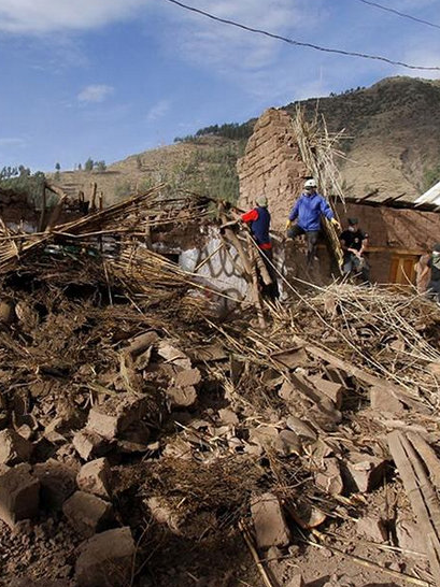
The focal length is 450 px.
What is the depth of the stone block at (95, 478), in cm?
312.1
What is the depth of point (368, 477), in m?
3.445
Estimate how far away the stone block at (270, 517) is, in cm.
291.8
